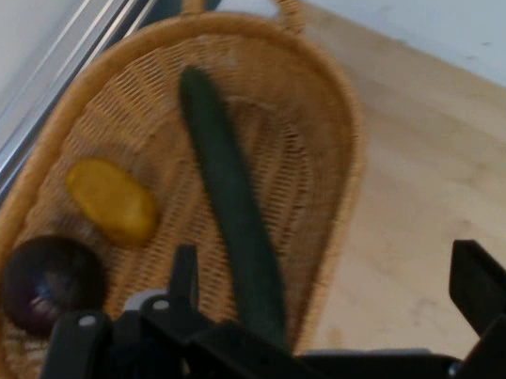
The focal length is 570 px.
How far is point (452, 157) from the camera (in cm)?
45.6
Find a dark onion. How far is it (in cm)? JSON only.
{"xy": [50, 284], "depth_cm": 42.1}
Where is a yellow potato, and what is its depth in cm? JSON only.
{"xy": [111, 200], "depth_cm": 45.5}
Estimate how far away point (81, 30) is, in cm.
62.9
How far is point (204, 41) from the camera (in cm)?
51.8
